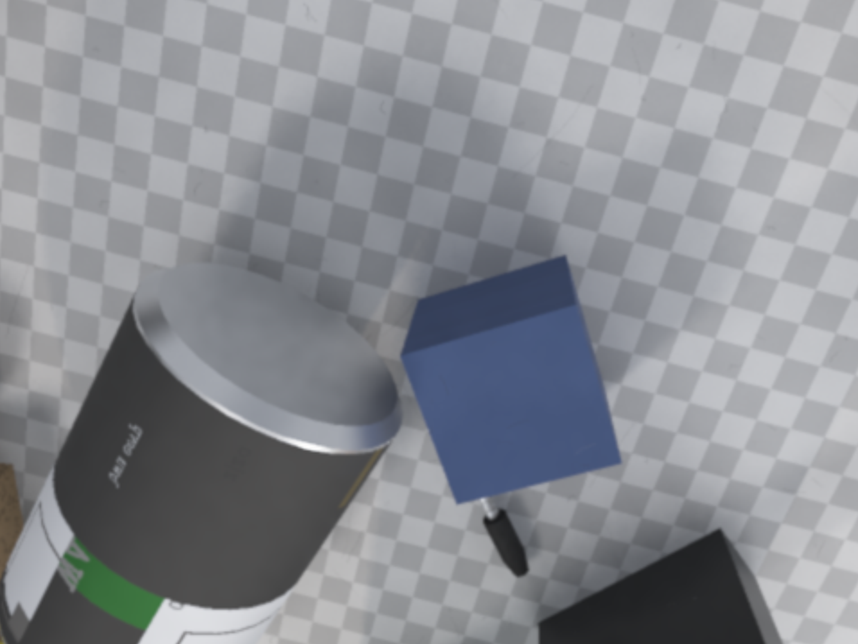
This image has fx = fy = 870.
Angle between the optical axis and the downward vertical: 20 deg
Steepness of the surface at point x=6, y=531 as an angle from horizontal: 90 deg
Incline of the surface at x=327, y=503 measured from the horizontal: 54 deg
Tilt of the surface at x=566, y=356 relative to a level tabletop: 0 deg
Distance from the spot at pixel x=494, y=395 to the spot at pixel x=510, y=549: 0.078 m
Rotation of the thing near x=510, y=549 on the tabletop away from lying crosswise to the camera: 65 deg
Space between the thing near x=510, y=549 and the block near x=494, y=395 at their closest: 0.012 m
